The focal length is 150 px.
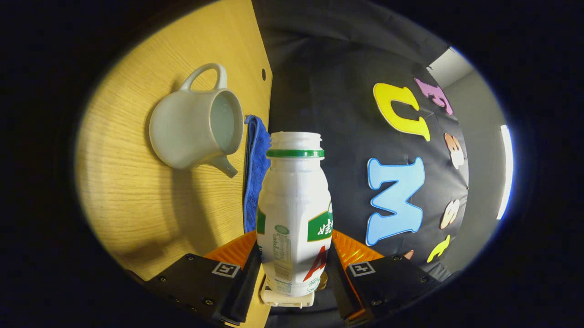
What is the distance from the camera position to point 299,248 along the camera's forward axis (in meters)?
0.08

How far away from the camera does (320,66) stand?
0.45m

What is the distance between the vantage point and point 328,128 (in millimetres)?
456

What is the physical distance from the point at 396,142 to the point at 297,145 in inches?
20.40

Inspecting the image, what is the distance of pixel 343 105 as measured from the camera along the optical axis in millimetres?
458

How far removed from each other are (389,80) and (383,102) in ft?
0.62

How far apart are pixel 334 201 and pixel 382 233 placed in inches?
9.95

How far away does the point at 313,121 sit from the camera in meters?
0.47

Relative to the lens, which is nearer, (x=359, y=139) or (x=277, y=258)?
(x=277, y=258)

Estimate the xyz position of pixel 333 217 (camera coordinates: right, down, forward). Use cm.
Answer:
(12.9, 18.3, 43.0)

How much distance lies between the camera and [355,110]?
45.3 cm

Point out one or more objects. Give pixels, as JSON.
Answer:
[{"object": "light strip", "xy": [508, 168]}]

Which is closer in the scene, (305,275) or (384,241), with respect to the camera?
(305,275)

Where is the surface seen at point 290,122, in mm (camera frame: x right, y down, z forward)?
(-8, -175, 476)

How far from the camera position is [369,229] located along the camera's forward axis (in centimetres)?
41.2

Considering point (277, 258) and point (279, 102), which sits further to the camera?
point (279, 102)

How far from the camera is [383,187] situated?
0.42 m

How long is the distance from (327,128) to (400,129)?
304 millimetres
